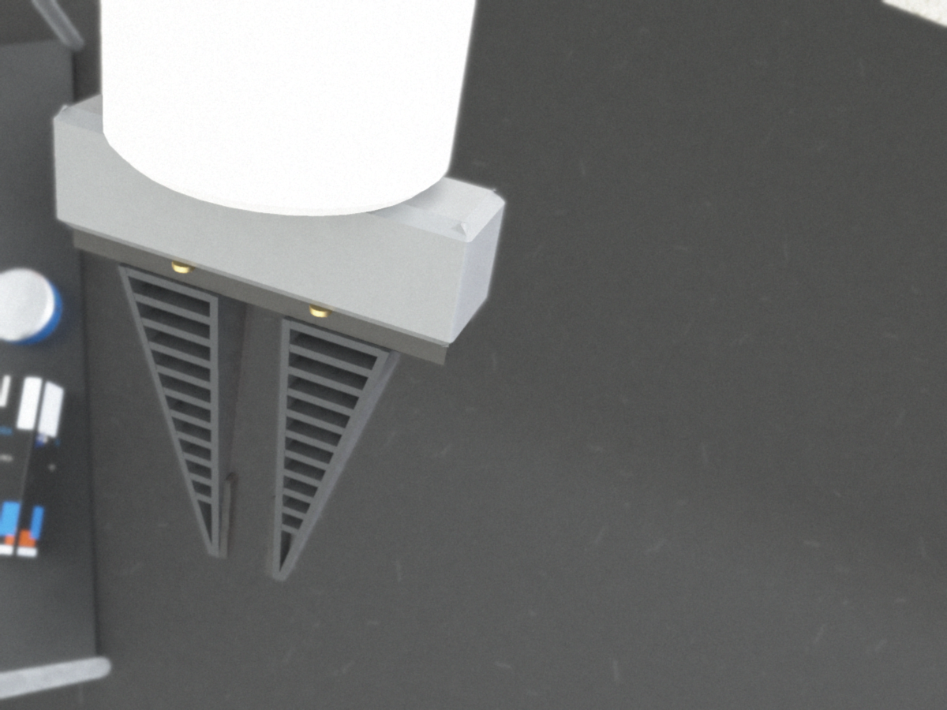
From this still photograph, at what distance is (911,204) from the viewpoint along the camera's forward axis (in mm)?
1347

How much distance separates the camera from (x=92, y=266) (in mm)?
1336

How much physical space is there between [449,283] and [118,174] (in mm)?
77

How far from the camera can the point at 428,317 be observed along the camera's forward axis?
0.755ft

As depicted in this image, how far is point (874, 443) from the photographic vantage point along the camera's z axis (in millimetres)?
1284

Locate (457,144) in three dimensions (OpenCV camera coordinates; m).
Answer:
(-0.020, -0.261, 1.367)

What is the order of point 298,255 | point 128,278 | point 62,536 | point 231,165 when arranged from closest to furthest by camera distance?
point 231,165 → point 298,255 → point 128,278 → point 62,536

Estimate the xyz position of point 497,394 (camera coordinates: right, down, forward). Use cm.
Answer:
(2.8, 4.7, 129.9)

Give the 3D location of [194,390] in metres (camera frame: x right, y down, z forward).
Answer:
(-0.069, 0.009, 0.272)

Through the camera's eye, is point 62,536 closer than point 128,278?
No

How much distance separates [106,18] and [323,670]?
1.11 metres

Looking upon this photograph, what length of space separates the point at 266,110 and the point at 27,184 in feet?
4.14

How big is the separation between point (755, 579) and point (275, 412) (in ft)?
1.92

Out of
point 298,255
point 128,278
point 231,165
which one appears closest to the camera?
point 231,165

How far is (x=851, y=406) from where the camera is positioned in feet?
4.24

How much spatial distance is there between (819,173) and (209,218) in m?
1.23

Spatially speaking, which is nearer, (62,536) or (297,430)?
(297,430)

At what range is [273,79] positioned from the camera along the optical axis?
0.19m

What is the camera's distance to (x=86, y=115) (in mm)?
237

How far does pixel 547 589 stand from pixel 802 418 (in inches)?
14.17

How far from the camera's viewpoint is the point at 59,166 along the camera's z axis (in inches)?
9.57

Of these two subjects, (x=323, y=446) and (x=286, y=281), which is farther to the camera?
(x=323, y=446)

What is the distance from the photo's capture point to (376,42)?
19.5 cm
